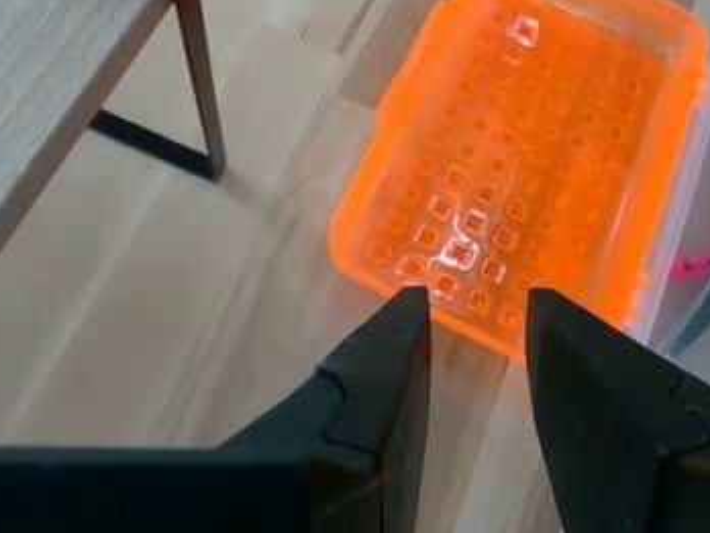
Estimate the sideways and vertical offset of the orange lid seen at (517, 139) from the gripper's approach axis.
right by 1.4 inches and down by 1.2 inches
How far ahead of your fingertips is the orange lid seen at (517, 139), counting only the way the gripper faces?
9.6 inches
